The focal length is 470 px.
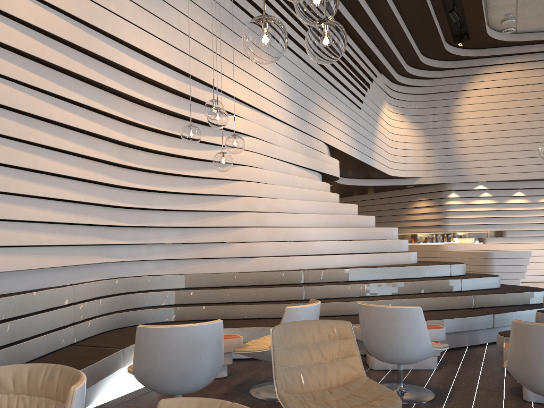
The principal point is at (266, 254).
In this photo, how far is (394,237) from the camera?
683cm

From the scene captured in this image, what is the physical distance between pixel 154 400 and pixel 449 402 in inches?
91.3

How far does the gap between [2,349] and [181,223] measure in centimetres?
235

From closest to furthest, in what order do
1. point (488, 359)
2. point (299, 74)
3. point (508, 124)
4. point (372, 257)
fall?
1. point (488, 359)
2. point (372, 257)
3. point (299, 74)
4. point (508, 124)

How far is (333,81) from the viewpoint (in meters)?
8.10

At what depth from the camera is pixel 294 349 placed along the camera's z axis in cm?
284

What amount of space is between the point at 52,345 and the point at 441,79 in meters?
11.6

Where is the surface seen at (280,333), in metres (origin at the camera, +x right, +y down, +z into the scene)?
(0.08, 0.47, 2.77)

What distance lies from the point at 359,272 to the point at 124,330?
292 centimetres

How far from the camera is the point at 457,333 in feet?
17.6

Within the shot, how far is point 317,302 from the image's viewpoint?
3828 millimetres

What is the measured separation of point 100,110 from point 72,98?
1.06 ft

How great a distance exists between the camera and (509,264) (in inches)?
470

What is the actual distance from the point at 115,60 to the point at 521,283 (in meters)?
12.3

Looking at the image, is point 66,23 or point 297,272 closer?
point 66,23

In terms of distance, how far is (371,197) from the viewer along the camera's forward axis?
1466cm

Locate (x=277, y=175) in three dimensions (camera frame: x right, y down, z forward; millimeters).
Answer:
(142, -1018, 6030)

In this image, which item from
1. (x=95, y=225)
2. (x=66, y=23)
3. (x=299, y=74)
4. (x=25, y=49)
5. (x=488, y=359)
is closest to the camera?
(x=25, y=49)

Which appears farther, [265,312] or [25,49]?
[265,312]

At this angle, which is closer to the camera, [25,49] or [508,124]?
[25,49]

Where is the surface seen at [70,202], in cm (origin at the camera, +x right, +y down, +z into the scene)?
(-162, -43, 386)

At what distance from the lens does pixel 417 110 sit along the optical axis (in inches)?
483

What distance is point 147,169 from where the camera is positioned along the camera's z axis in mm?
4552
